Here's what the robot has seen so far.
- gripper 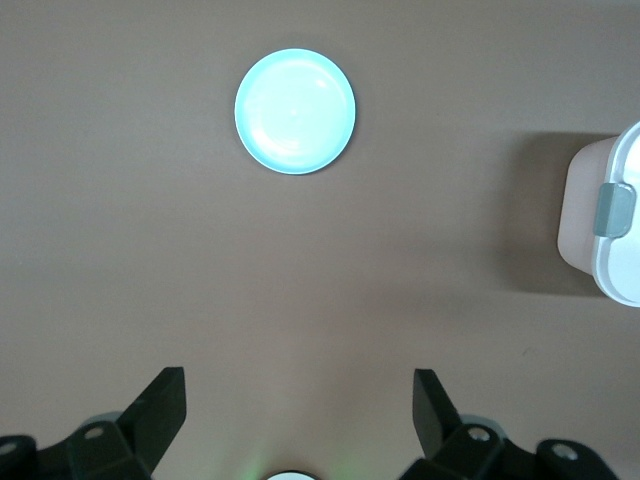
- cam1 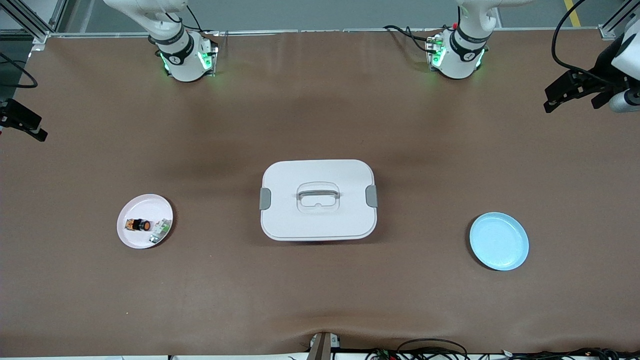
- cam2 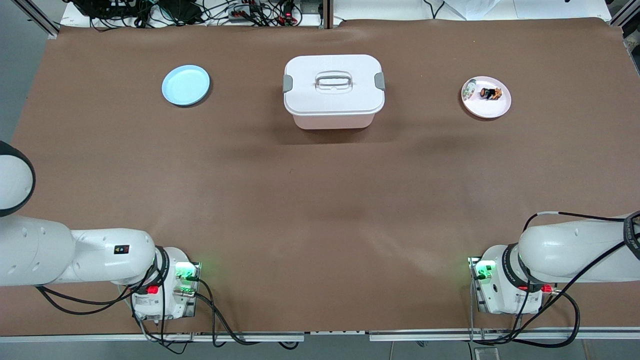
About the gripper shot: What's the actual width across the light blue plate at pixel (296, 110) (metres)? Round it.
about 0.19 metres
